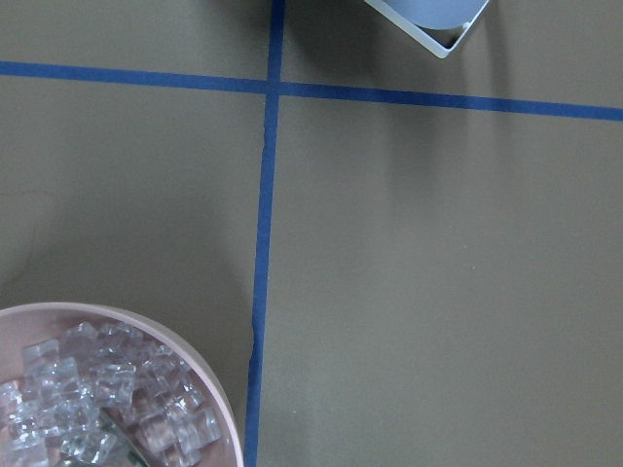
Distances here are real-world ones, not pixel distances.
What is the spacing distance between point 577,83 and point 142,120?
33.8 cm

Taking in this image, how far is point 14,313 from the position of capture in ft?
0.791

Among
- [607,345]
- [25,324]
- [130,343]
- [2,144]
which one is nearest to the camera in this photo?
[25,324]

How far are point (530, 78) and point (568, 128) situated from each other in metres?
0.051

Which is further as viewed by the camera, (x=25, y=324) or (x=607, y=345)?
(x=607, y=345)

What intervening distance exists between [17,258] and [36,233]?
2.3 cm

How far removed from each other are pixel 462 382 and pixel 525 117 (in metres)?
0.214

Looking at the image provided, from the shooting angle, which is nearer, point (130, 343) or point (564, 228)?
point (130, 343)

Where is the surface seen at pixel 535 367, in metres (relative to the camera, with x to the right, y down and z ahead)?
(0.177, 0.107, 0.356)

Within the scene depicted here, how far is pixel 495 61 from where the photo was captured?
350 mm

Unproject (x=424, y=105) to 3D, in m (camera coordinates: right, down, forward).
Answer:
(0.087, -0.098, 0.348)

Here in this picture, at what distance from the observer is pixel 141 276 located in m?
0.338

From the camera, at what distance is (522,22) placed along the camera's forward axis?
35.1 centimetres

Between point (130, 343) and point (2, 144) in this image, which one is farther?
point (2, 144)

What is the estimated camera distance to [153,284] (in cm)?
33.9

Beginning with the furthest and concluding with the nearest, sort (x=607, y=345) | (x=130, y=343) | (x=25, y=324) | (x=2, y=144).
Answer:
(x=607, y=345) > (x=2, y=144) > (x=130, y=343) > (x=25, y=324)

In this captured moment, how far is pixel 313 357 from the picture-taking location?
0.346 metres

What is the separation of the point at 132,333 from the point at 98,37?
21.9 centimetres

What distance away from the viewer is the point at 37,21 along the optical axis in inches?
13.03

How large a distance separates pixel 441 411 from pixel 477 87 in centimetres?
25.5

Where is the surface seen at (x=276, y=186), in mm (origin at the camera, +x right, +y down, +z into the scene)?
(-27, -35, 343)

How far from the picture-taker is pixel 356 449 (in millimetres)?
349

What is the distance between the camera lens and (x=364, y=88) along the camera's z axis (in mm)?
345
